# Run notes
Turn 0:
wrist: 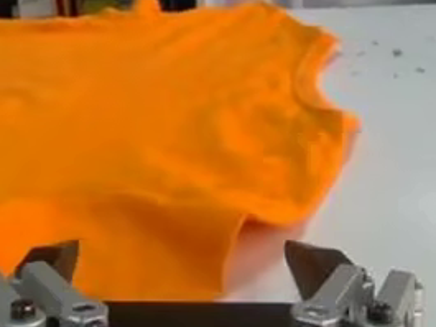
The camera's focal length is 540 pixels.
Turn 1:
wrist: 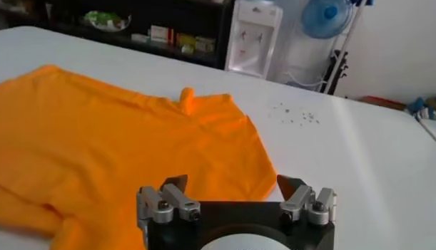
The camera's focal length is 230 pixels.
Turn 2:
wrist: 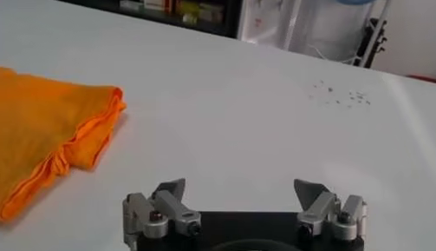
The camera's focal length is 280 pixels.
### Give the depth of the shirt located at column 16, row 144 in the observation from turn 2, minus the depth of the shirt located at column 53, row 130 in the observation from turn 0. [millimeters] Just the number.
-62

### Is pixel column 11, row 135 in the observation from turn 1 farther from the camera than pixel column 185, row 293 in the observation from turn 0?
Yes

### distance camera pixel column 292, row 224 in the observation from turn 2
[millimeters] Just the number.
152

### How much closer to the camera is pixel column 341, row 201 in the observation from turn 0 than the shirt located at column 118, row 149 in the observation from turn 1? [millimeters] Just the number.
77

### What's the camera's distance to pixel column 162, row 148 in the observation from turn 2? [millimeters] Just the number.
347

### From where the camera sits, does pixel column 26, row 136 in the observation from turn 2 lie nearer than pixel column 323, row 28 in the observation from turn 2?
Yes

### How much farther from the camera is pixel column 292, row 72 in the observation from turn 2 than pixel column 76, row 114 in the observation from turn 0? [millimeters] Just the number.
170

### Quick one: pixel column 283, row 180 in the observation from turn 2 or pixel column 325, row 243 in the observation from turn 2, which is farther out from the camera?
pixel column 283, row 180 in the observation from turn 2

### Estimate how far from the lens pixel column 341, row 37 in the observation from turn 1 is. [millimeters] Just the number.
1687

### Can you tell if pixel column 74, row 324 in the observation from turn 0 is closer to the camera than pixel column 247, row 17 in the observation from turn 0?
Yes

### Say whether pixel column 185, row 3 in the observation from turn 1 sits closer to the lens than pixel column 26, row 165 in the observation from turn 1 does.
No

